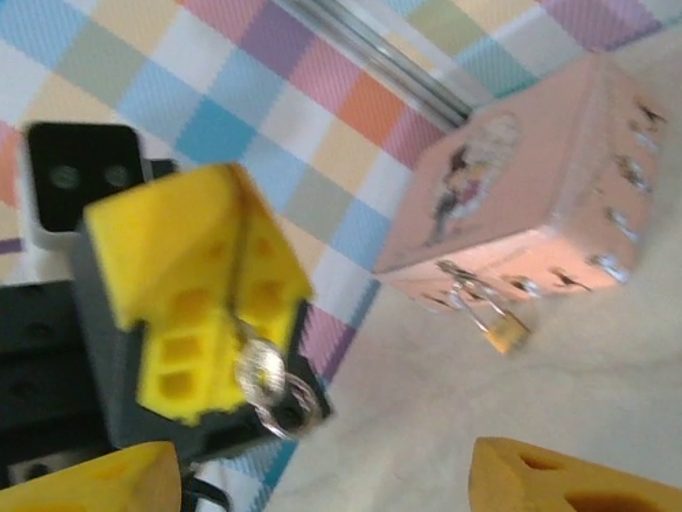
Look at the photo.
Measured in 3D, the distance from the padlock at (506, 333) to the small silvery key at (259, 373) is 0.366 m.
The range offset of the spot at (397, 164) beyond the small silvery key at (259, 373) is 0.726 m.
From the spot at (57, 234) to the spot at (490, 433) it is 0.368 m.
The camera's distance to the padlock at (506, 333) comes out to 0.456 m.
